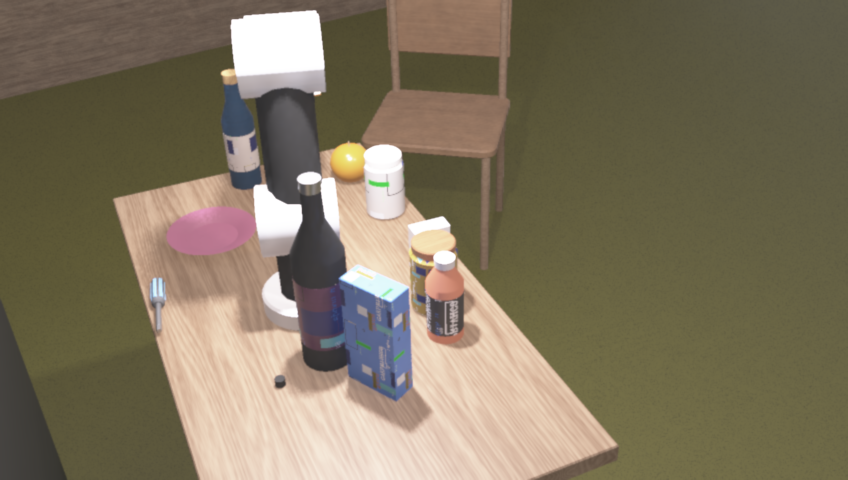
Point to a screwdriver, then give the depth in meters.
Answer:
(158, 300), 1.389 meters

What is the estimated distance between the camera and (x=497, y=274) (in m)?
2.974

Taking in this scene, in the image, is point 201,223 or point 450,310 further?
point 201,223

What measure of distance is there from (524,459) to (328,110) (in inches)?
123.01

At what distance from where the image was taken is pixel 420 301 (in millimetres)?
1354

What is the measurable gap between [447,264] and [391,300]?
15.6 cm

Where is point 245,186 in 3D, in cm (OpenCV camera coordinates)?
(-34.7, -10.4, 170.3)

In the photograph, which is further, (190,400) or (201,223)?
(201,223)

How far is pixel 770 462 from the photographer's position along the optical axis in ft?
7.438

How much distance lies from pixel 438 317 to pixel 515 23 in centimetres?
393.0

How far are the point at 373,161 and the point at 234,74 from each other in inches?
12.16

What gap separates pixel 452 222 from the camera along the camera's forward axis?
3.250 metres

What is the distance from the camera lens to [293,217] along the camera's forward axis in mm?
1258

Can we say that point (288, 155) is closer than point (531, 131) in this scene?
Yes

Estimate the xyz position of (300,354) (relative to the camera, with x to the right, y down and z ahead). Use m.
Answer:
(-0.183, 0.170, 1.303)

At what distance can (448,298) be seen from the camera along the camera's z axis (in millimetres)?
1266

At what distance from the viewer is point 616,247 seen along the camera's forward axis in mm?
3091

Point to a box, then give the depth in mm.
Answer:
[377, 331], 1165 mm

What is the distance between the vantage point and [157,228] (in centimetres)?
159.9
